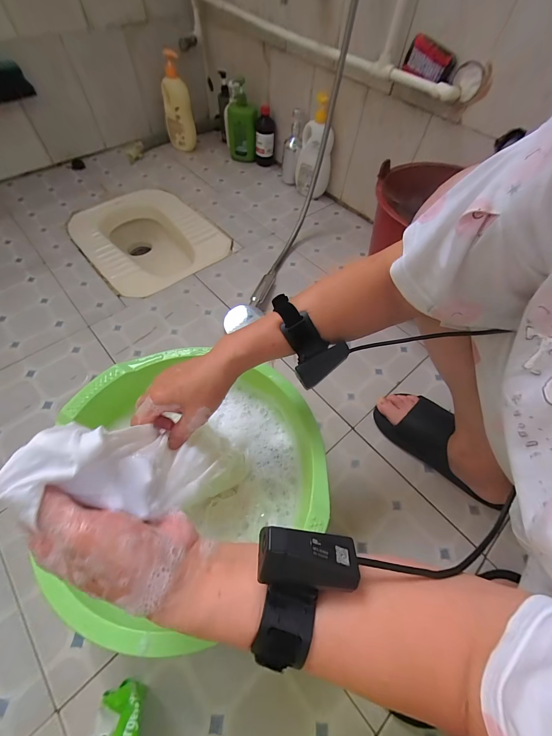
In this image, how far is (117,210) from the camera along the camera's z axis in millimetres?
970

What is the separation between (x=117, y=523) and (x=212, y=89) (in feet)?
4.864

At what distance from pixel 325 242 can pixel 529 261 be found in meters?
0.781

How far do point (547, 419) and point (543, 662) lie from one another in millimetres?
146

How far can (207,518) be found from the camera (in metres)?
0.400

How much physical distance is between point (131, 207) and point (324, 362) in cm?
98.5

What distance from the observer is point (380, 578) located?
0.723 feet

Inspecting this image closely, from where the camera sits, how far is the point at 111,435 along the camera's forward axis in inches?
9.72

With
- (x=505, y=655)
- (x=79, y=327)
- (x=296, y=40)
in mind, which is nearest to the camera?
(x=505, y=655)

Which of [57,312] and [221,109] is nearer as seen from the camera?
[57,312]

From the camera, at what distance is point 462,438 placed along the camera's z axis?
46.8cm

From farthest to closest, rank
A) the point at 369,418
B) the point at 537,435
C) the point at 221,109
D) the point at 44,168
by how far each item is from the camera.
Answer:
the point at 221,109 → the point at 44,168 → the point at 369,418 → the point at 537,435

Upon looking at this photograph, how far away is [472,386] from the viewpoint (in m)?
0.405

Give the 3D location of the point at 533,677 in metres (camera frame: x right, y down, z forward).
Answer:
(0.133, 0.160, 0.150)

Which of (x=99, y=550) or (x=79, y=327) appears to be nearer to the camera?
(x=99, y=550)

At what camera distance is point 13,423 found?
0.573 meters

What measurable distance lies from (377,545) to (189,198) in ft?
3.723

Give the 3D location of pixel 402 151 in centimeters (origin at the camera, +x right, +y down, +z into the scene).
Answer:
(36.1, -61.8, 82.9)

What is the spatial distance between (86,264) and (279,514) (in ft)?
2.761

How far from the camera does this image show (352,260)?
89.5cm

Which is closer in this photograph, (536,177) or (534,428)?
(536,177)

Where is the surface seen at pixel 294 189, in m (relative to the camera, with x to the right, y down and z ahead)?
(0.069, -0.647, 1.051)

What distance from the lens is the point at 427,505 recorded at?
534 millimetres
